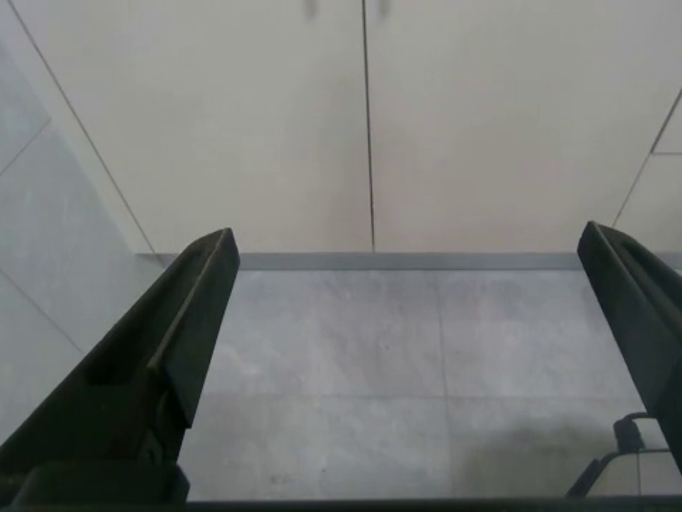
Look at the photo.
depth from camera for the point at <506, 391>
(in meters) About 0.790 m.
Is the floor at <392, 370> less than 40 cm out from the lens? No.
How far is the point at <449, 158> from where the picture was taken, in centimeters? About 69.0 cm.
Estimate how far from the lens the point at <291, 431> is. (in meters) About 0.785 m.
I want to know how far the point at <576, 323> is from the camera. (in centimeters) About 86.4 cm.
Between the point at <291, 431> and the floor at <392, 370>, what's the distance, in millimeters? About 206 mm.
